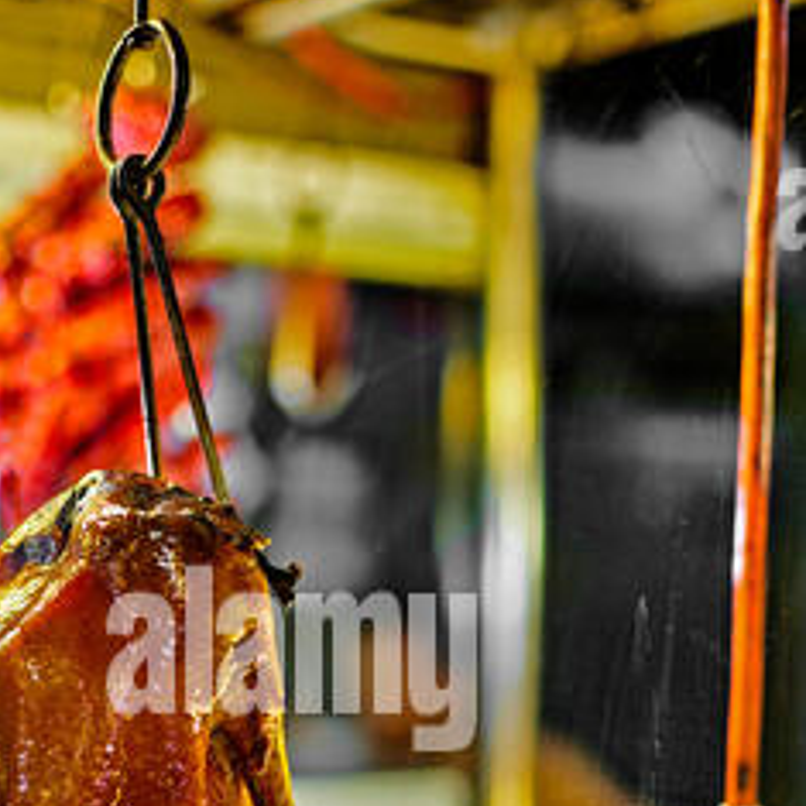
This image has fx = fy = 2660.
When the spot at pixel (1,711) and the spot at pixel (571,365) are compared by camera distance, the farther is the spot at pixel (571,365).
Between the large metal ring at (176,90) and the spot at pixel (125,759), the distance is 25cm.
Depth comparison of the spot at pixel (601,8) and the large metal ring at (176,90): the farther is the spot at pixel (601,8).
The distance between the camera and the spot at pixel (125,759) comes out to 102cm.
A string stretched from the spot at pixel (601,8) to the spot at pixel (1,711) would measure 55cm.
